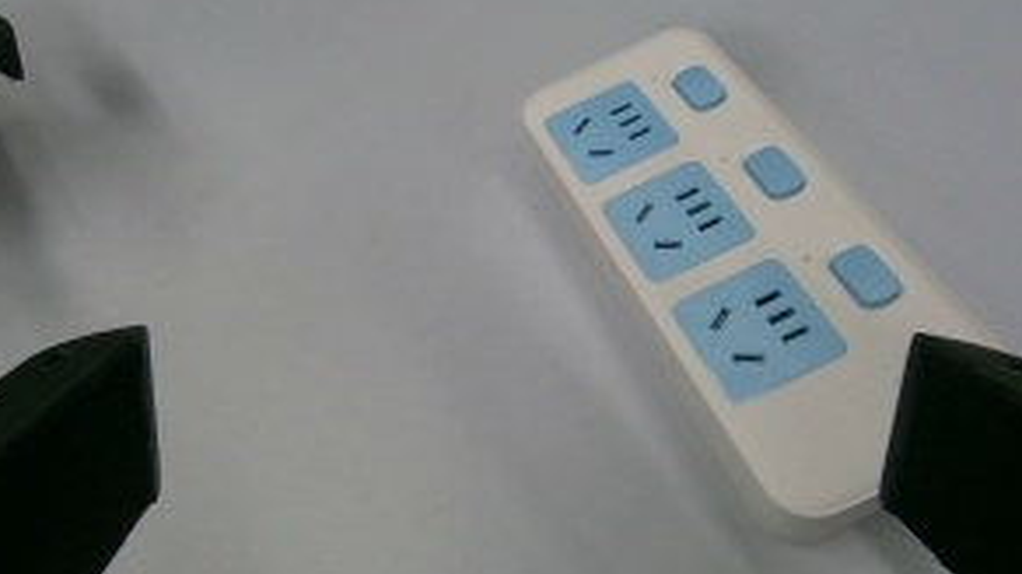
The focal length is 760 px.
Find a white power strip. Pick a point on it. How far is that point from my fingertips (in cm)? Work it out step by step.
Where the fingertips would meet: at (500, 338), depth: about 11.2 cm
White power strip: at (782, 295), depth: about 20.8 cm
Ahead = object depth - fingertip depth = 20.8 - 11.2 = 9.6 cm
Right of the fingertips: about 8.5 cm
Down from the fingertips: about -0.6 cm
Straight-line distance = sqrt(ahead^2 + right^2 + down^2) = sqrt(9.6^2 + 8.5^2 + (-0.6)^2) = 12.8 cm
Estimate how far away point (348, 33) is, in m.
0.358
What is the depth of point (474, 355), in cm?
25.6
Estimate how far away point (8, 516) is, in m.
0.066
